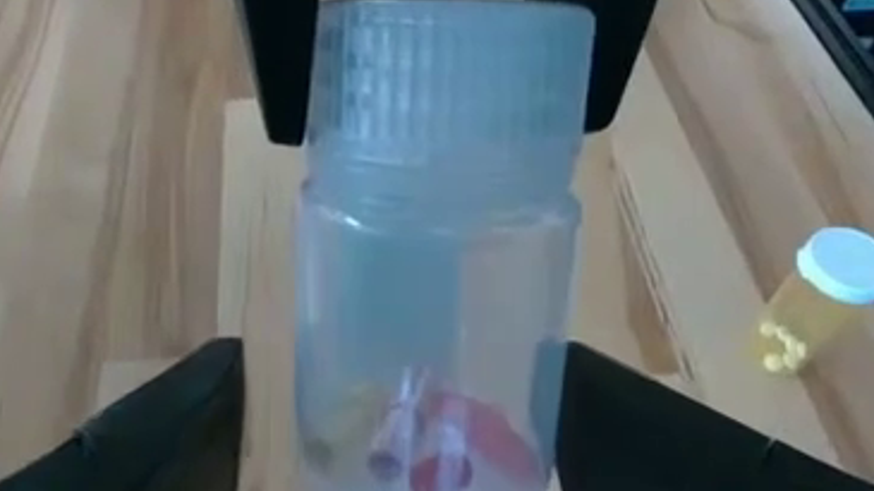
From the camera's viewpoint, should the white ribbed cap seen at column 446, row 73 be moved left or right to close the sideways gap to the yellowish bottle seen at column 841, row 281?
Answer: right
Suppose a detector swapped the horizontal pixel positions of the white ribbed cap seen at column 446, row 73 and the yellowish bottle seen at column 841, row 281, with x growing rightward. Would the x-value it gives the white ribbed cap seen at column 446, row 73 be too large or too small?
Answer: too large
Would the yellowish bottle seen at column 841, row 281 need a longer hook than the white ribbed cap seen at column 446, row 73 to pull it in to the camera?
Answer: yes
